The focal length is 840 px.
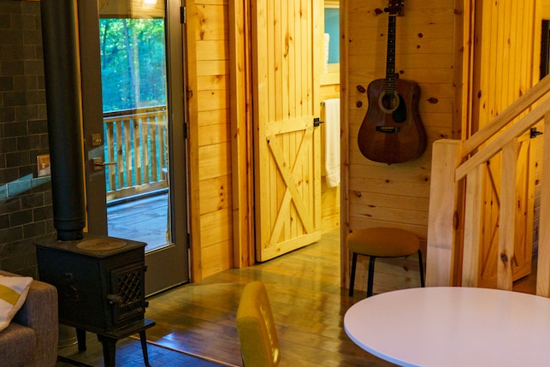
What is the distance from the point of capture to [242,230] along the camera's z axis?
5.77m

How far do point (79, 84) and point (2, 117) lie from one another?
20.7 inches

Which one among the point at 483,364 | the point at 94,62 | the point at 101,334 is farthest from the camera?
the point at 94,62

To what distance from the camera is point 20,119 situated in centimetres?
419

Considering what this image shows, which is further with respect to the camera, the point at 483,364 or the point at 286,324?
the point at 286,324

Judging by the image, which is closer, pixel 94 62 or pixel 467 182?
pixel 467 182

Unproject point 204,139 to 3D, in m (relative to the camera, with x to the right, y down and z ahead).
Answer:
(-0.45, -0.29, 5.39)

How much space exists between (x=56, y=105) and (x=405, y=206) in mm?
2153

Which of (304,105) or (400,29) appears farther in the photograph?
(304,105)

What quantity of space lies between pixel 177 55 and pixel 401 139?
4.77 ft

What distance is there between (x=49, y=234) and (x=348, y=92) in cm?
195

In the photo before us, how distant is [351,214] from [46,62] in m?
2.17

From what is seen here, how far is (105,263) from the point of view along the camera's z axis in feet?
12.0

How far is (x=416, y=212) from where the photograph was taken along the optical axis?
4928 mm

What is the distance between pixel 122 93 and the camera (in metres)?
4.80

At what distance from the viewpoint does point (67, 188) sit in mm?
3913

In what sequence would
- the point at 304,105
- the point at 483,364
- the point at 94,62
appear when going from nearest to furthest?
the point at 483,364, the point at 94,62, the point at 304,105

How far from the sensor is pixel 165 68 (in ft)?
16.6

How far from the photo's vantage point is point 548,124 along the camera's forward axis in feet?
8.38

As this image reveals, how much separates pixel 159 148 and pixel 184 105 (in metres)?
0.33

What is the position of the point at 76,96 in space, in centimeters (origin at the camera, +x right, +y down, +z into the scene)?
(-94, -41, 393)

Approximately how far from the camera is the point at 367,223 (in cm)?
515

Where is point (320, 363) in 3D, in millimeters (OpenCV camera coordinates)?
(219, 876, 4104)
